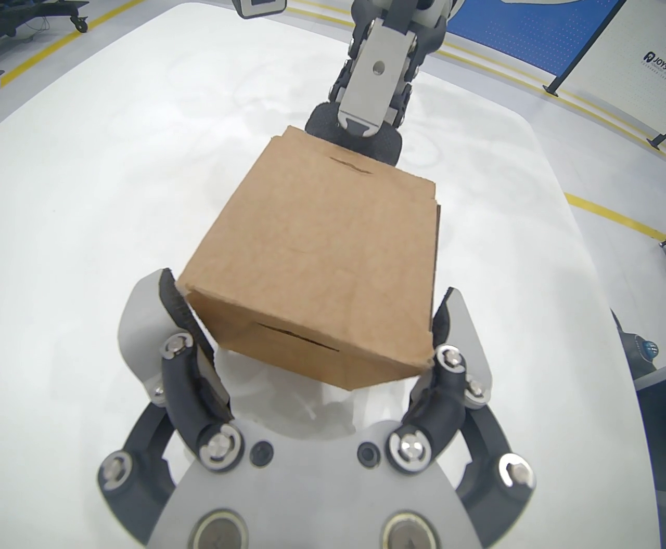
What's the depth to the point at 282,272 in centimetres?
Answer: 8.2
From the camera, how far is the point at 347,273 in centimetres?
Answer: 8.7
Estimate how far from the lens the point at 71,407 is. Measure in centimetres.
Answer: 11.0
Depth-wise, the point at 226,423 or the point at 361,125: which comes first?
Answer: point at 226,423
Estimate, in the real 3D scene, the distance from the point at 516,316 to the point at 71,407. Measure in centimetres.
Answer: 29.4
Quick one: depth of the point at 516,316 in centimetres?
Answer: 19.6
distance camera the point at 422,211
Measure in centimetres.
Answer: 11.3
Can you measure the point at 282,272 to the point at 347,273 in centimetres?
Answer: 2.2
